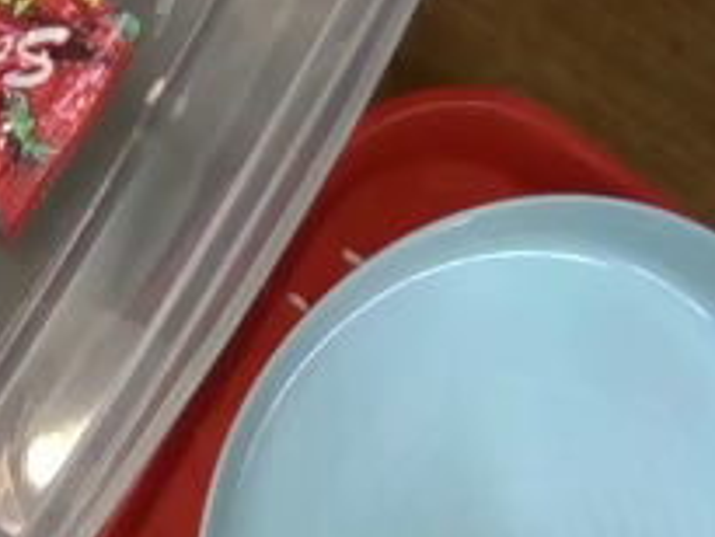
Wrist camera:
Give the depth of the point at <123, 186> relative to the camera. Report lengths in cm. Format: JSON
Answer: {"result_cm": 26.3}
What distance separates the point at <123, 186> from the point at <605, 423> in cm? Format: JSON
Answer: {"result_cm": 14.2}
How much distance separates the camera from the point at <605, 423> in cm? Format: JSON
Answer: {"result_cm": 31.4}
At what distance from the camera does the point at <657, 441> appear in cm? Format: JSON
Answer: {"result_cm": 32.0}
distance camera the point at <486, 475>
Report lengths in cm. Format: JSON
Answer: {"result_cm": 30.2}
